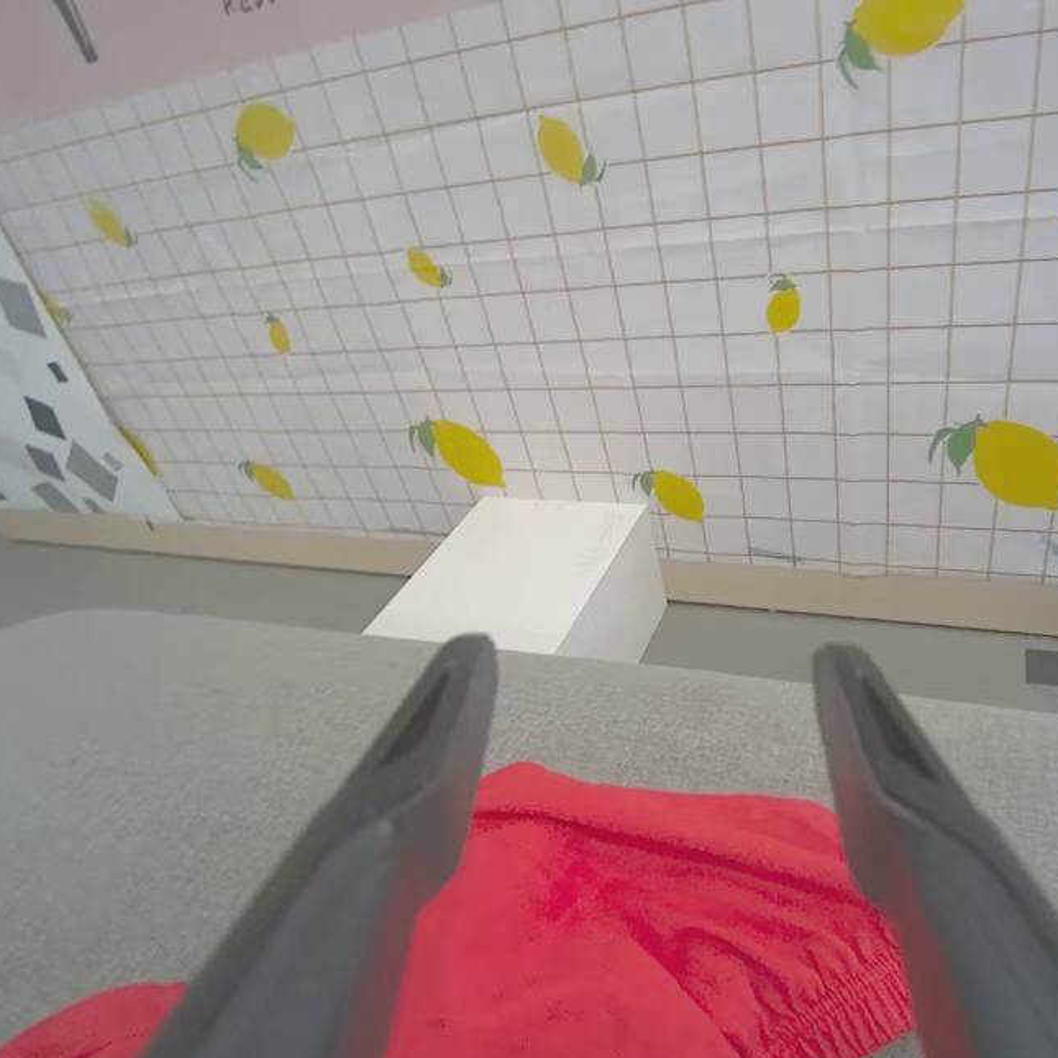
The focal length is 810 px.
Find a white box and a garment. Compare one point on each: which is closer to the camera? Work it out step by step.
White box: at (538, 576), depth ≈ 82.8 cm
Garment: at (656, 978), depth ≈ 21.7 cm
Depths: 21.7 < 82.8
Closer to the camera: garment
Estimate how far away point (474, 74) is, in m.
0.68
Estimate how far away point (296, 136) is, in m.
0.77
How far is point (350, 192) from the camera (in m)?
0.79
